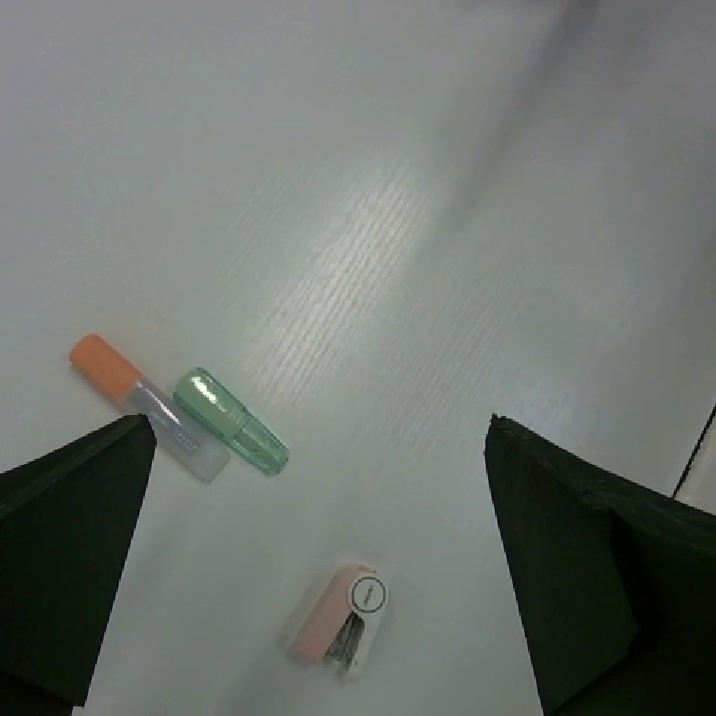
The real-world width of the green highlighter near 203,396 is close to 2.4 centimeters.
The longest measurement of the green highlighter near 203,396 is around 8.6 centimeters.
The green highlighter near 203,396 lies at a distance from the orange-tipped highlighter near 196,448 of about 3.4 centimeters.
